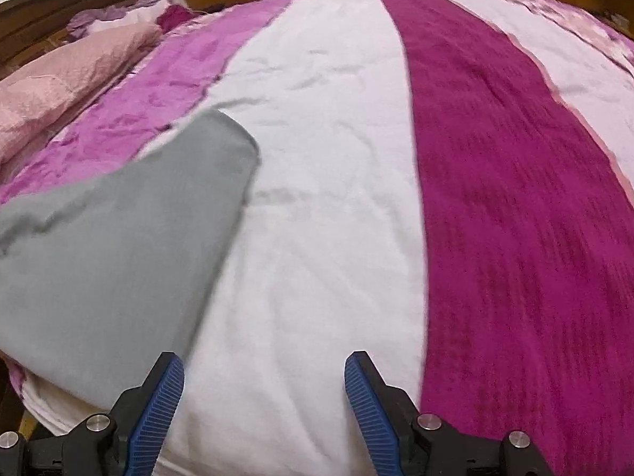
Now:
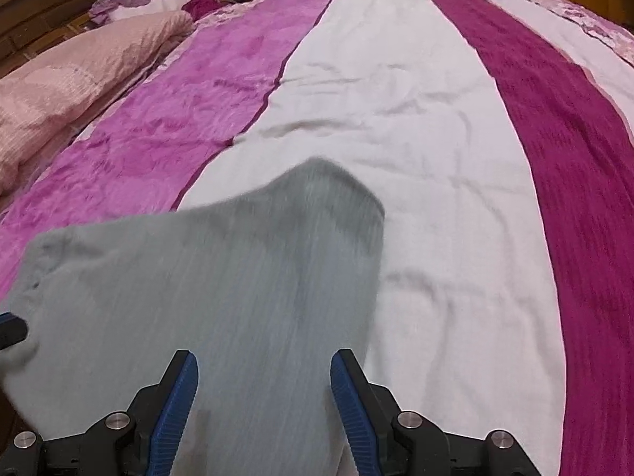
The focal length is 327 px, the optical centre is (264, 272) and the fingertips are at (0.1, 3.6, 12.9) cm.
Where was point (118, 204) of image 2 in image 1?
[74, 179]
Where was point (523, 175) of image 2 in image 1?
[401, 111]
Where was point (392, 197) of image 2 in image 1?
[275, 142]
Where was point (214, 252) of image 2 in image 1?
[131, 194]
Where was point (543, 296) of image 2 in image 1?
[403, 192]
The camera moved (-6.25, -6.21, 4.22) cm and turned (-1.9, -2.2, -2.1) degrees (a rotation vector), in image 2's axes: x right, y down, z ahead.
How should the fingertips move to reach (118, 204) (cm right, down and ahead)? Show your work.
Same point in image 1: (74, 179)
Lens distortion: too large to triangulate
Depth by eye: about 29.5 cm
Right of the camera: about -14.3 cm
Down from the camera: about -6.7 cm
Offset = (right, down, depth) - fingertips = (-14.3, -6.7, 29.5) - (0.1, 3.6, 12.9) = (-14.4, -10.3, 16.6) cm
If I closed now, would that point be between the fingertips? no
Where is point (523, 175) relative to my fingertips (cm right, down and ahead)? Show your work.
Same point in image 1: (401, 111)
Lens distortion: too large to triangulate
Depth by eye: about 17.3 cm
Right of the camera: about 18.8 cm
Down from the camera: about -7.0 cm
Offset = (right, down, depth) - fingertips = (18.8, -7.0, 17.3) - (0.1, 3.6, 12.9) = (18.7, -10.6, 4.4) cm
If I closed now, would that point be between the fingertips? no
